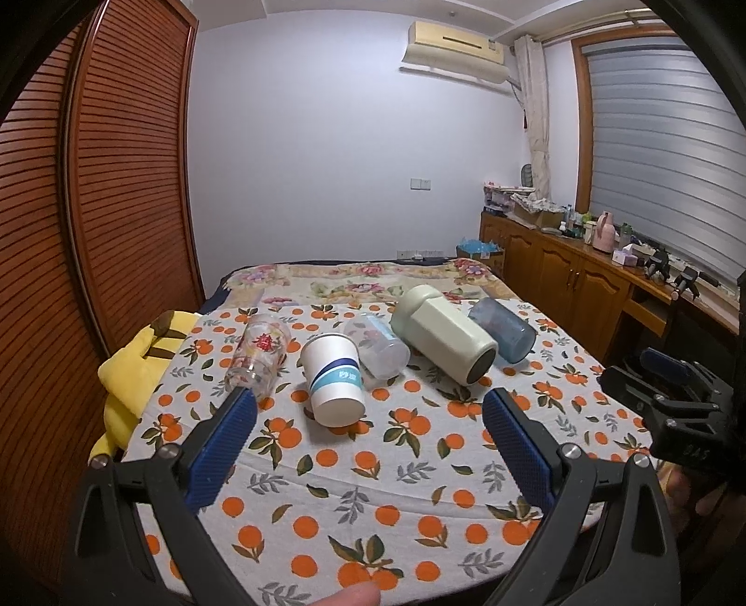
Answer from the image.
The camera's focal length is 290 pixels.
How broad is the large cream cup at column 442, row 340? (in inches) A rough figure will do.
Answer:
3
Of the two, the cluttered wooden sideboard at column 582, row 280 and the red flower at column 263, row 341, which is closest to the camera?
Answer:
red flower
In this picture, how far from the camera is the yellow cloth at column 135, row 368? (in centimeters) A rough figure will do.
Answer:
41
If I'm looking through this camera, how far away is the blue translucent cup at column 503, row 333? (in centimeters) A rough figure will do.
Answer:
38
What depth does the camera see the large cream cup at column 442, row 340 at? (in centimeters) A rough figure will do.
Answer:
34
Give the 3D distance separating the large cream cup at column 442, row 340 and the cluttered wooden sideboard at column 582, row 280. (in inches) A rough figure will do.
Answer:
58
